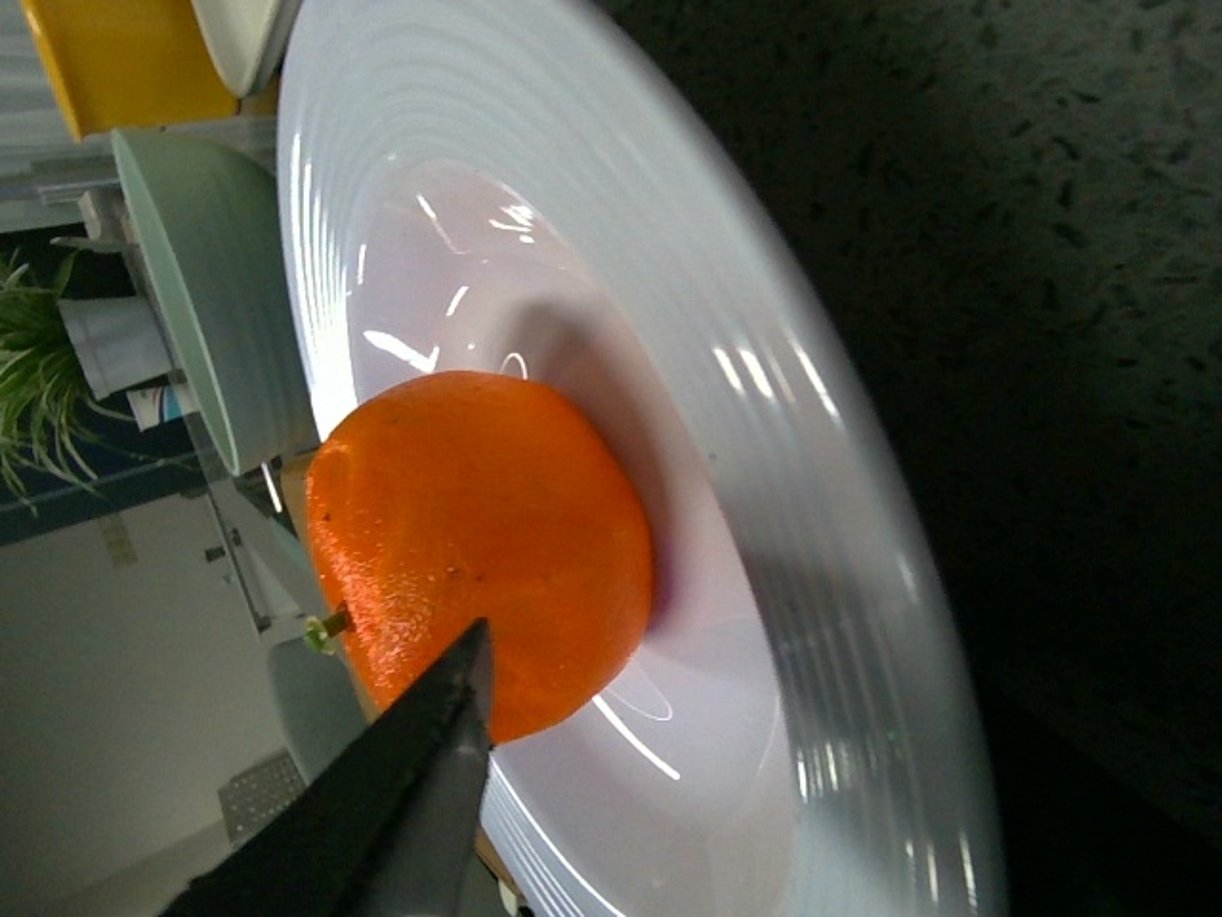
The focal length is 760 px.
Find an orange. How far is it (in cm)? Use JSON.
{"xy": [468, 497], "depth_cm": 12.5}
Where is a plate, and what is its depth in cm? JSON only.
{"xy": [201, 201], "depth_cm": 25.0}
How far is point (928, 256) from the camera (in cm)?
8.4
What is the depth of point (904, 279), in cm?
8.8
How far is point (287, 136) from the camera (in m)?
0.167
